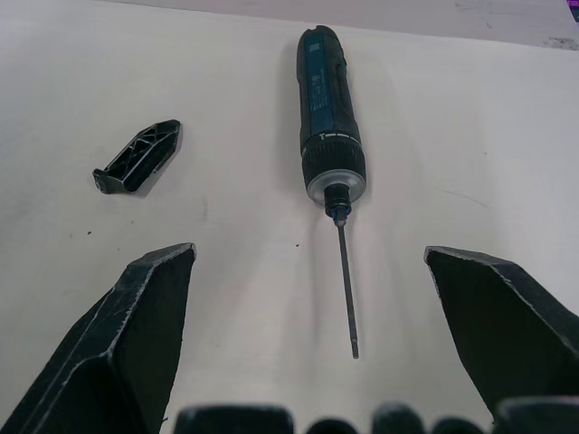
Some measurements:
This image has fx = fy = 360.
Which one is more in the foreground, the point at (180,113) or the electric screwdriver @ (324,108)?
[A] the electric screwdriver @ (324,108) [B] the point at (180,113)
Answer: [A]
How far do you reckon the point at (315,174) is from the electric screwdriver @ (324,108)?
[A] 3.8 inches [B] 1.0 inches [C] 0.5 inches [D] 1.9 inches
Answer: [D]
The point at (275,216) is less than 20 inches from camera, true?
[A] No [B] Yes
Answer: [B]
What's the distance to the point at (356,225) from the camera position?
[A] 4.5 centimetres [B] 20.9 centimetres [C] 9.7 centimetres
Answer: [B]
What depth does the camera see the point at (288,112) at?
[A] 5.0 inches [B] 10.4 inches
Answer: [B]
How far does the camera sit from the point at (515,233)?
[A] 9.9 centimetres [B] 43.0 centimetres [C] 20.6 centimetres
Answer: [C]
